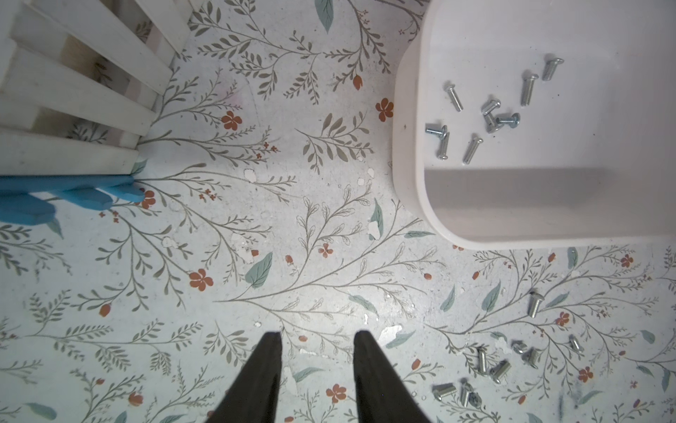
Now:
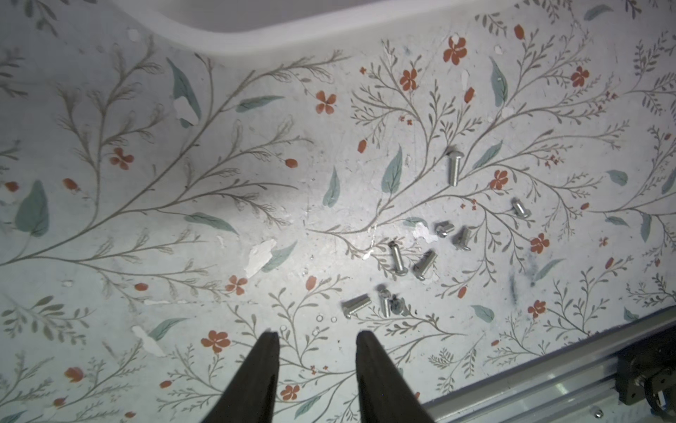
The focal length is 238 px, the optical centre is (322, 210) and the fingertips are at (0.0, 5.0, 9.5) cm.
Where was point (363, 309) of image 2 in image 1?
[449, 395]
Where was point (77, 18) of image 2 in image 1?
[334, 167]
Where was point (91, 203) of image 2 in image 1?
[295, 274]
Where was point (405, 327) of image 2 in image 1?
[474, 418]
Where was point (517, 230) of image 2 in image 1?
[570, 359]
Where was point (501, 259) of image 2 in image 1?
[555, 380]
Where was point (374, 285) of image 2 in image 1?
[459, 377]
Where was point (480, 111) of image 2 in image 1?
[557, 269]
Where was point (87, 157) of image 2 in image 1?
[306, 245]
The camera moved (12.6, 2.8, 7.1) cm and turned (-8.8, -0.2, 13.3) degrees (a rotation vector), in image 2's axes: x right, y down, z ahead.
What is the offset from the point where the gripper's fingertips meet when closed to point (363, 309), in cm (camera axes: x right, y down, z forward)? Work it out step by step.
Match in image 1: (449, 395)
Lens distortion: small
Without the rotation = (449, 395) rotated by (8.8, 0.2, -13.3) degrees = (471, 313)
Disparity in x = 471 - 363 = 108 px
Pixels from centre = 471 - 322 = 149 px
Depth = (focal length × move right - pixels from centre × move ahead) / disparity = (238 × 12.6 - 149 × 7.1) / 108 = (2998.8 - 1057.9) / 108 = 1940.9 / 108 = 18.0 cm
Right of the camera ≈ 3.1 cm
Down from the camera ≈ 7.0 cm
Offset = (right, down, depth) - fingertips = (3.1, 7.0, 18.0) - (0.0, 5.0, 9.5) = (3.1, 2.0, 8.5) cm
Between the fingers? no
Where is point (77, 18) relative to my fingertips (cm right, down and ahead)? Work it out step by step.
Match in image 1: (334, 167)
Lens distortion: small
Without the rotation = (334, 167) rotated by (8.8, 0.2, -13.3) degrees = (320, 126)
Disparity in x = 320 - 77 = 243 px
Pixels from centre = 320 - 322 = -2 px
Depth = (focal length × move right - pixels from centre × move ahead) / disparity = (238 × 12.6 - (-2) × 7.1) / 243 = (2998.8 - (-14.2)) / 243 = 3013 / 243 = 12.4 cm
Right of the camera ≈ -12.8 cm
Down from the camera ≈ -9.5 cm
Offset = (right, down, depth) - fingertips = (-12.8, -9.5, 12.4) - (0.0, 5.0, 9.5) = (-12.8, -14.5, 2.9) cm
Between the fingers? no
